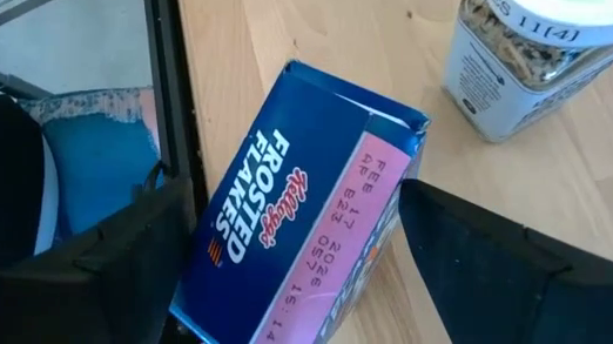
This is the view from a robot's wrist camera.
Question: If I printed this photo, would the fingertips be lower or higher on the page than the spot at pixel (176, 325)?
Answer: higher

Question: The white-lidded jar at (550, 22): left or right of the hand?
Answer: right

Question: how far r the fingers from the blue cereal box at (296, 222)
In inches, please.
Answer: 1.0 inches

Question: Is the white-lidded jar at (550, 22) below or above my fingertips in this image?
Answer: above

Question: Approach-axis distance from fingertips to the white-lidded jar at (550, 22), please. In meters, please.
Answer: 0.006 meters

